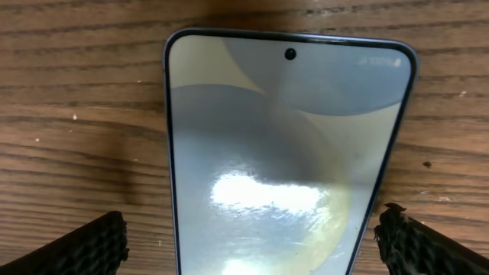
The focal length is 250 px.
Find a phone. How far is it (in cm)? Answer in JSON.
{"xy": [287, 101], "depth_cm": 8.0}
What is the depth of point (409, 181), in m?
0.098
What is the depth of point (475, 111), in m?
0.086
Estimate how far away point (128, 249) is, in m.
0.116
